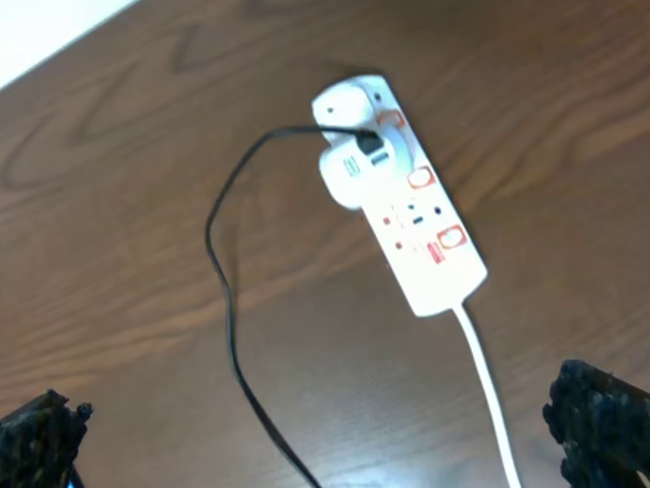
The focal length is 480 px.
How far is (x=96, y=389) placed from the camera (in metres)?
0.46

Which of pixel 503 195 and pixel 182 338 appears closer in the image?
pixel 503 195

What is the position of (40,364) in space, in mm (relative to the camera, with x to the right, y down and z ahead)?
(-297, 126, 478)

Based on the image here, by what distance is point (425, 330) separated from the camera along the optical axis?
40.2 centimetres

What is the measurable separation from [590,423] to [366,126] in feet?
1.13

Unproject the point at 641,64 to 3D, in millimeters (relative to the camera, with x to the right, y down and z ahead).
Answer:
(246, -140, 387)

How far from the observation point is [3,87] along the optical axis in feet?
1.72

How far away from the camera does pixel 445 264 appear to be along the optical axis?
37.7 cm

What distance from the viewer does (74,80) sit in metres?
0.50

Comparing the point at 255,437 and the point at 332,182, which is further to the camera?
the point at 255,437

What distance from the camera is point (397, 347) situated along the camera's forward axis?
406 mm

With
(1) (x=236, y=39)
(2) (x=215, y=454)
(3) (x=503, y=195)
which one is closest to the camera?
(3) (x=503, y=195)

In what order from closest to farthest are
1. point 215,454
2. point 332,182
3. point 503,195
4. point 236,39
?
point 332,182 → point 503,195 → point 215,454 → point 236,39

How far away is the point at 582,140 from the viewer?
1.282 feet

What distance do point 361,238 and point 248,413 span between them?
7.38 inches

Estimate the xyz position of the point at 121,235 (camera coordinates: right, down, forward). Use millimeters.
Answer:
(-207, -9, 472)

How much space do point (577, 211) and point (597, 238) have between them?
25mm

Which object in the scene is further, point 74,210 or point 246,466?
point 74,210

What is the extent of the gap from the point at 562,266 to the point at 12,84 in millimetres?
593

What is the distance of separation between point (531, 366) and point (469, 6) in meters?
0.30

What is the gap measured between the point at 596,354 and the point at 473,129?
201 mm

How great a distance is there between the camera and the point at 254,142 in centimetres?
45.1

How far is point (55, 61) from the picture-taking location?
0.51 m
